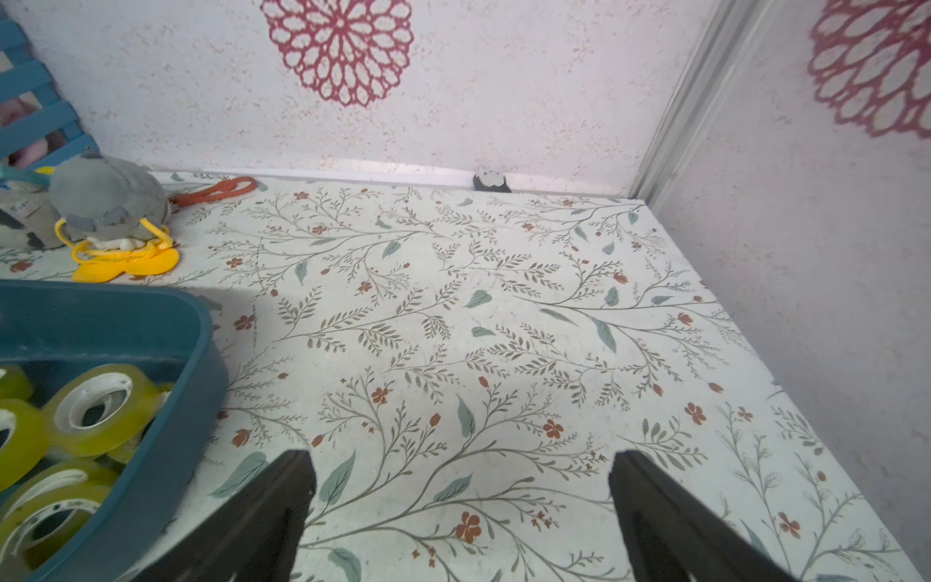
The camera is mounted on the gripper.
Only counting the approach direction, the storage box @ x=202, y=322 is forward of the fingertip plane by 0.12 metres.
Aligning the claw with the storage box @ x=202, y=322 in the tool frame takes 0.17 metres to the left and 0.03 metres down.
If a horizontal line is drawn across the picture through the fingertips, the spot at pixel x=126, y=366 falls above it.
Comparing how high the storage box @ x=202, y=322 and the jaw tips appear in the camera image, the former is higher.
